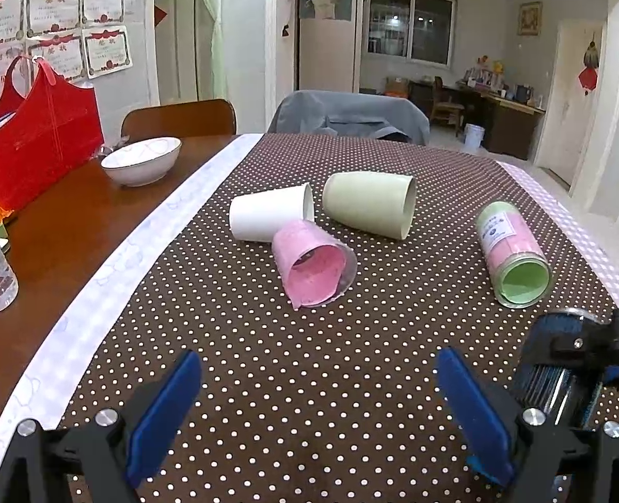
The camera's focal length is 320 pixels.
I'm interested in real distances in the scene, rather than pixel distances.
A straight line from the point at 224,390 to the point at 347,145 would be 60.9 centimeters long.
The point at 343,241 and the point at 272,113 are 221.0 centimeters apart.
The distance from the camera to the point at 161,439 is 7.3 centimeters.
In the real scene, the point at 161,439 and the point at 285,243 are separated by 22.8 centimeters, point to point.
The range from the camera to the point at 285,243 is 29.1 centimeters.
The camera sees the point at 347,145 at a depth of 69.6 centimeters.
The camera sees the point at 343,241 at a depth of 38.6 centimeters.
